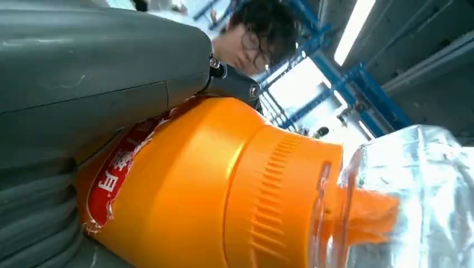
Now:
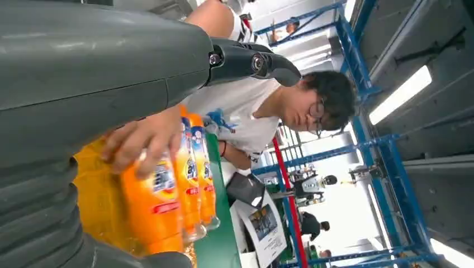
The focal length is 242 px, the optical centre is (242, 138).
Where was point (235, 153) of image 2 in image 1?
hidden
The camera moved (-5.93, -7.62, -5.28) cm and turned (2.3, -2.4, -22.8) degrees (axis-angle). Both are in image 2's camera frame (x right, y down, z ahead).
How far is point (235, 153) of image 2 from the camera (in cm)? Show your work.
Same point in image 1: hidden, so can't triangulate
Depth by eye ≈ 104.7 cm
